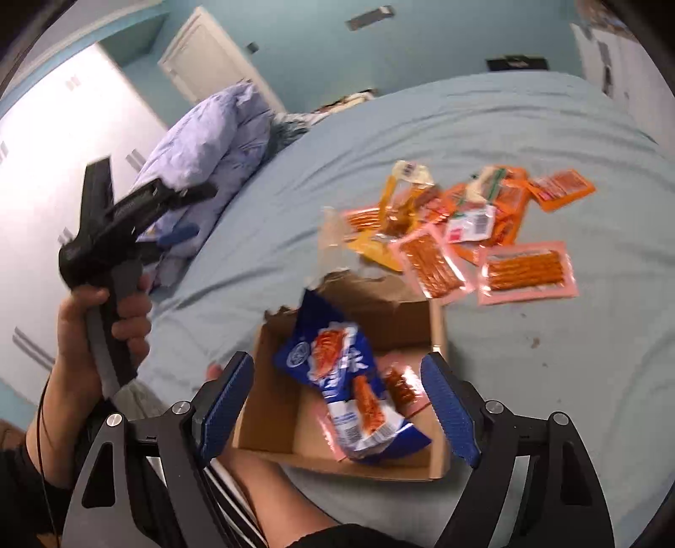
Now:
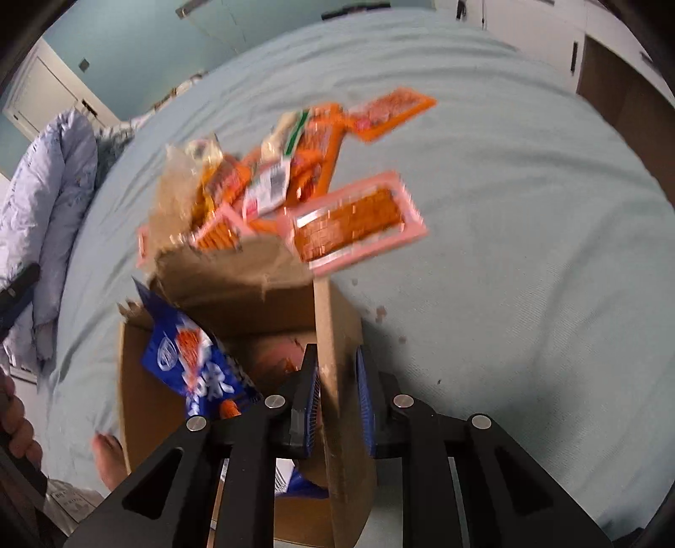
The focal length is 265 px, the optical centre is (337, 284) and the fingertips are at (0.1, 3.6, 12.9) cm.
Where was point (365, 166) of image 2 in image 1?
[543, 231]
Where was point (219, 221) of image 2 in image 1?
[422, 235]
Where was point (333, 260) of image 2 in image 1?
[512, 295]
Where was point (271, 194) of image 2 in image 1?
[476, 230]
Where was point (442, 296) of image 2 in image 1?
[579, 342]
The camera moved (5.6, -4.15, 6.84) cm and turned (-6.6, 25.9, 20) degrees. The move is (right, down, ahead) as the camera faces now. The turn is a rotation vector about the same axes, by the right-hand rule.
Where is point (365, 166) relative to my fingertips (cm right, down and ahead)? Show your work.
Same point in image 1: (543, 231)
Lens distortion: too large to triangulate
Depth by eye ≈ 24.3 cm
Right of the camera ≈ 2.8 cm
Down from the camera ≈ -11.7 cm
Offset = (right, down, depth) - fingertips = (2.8, -11.7, 24.3) - (0.1, 3.6, 12.9) = (2.7, -15.3, 11.4) cm
Between the fingers? no
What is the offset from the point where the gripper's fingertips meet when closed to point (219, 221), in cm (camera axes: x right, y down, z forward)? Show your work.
Same point in image 1: (422, 235)
Lens distortion: too large to triangulate
Depth by eye ≈ 27.2 cm
Right of the camera ≈ -13.3 cm
Down from the camera ≈ -7.1 cm
Offset = (right, down, depth) - fingertips = (-13.3, -7.1, 27.2) - (0.1, 3.6, 12.9) = (-13.4, -10.7, 14.3) cm
Between the fingers? no
